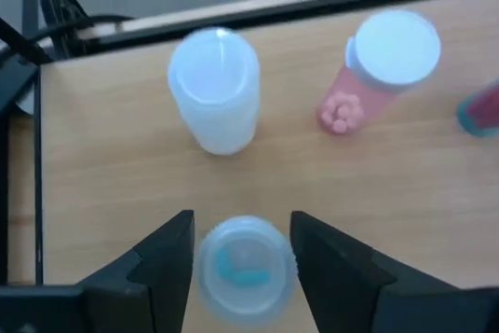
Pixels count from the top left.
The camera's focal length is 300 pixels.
Aligning the fingers with the white bottle @ x=215, y=89, as seen in the wrist camera, takes a vertical move of 0.046 m up.
I need to move sideways to line up with the white bottle @ x=215, y=89, and the move is 0.010 m to the left.
For the TCP to aim directly at the pink bottle @ x=376, y=70, the required in-plane correction is 0.041 m to the right and 0.053 m up.
Centering the claw on the blue-teal medicine bottle @ x=243, y=269 means moving it 0.002 m to the left and 0.005 m down.
